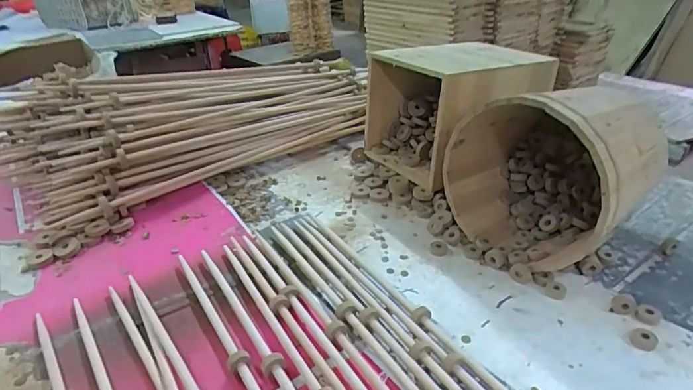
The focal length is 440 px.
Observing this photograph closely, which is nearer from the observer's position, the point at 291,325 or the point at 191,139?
the point at 291,325

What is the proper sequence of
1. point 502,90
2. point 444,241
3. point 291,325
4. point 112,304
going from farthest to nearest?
point 502,90
point 444,241
point 112,304
point 291,325

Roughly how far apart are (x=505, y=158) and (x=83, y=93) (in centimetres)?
76.6

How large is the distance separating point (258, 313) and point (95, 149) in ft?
1.422

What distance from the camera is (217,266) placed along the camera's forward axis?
2.052 feet

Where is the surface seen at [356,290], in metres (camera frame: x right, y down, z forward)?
(0.012, 0.122, 0.570)

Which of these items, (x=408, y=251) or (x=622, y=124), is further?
(x=408, y=251)

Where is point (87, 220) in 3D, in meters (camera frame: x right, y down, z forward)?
(-0.415, 0.041, 0.709)

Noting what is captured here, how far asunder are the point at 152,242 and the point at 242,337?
10.59 inches

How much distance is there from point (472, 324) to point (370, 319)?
4.74 inches

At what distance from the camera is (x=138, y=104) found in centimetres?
82.6

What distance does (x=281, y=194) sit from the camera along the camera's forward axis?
80.3 centimetres

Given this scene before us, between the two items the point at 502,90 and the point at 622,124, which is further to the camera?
the point at 502,90

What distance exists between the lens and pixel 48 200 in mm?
791

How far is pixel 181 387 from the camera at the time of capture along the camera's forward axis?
0.444 metres

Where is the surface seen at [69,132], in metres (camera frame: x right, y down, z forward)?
(-0.505, -0.113, 0.806)

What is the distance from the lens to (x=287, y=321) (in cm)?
52.3

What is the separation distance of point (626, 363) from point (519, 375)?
4.66 inches

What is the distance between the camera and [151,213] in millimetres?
760

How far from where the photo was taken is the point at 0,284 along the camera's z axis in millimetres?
613

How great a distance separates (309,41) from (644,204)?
85.95 inches

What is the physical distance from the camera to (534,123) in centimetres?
68.2

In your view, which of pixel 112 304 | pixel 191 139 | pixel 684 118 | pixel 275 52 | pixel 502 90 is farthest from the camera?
pixel 275 52
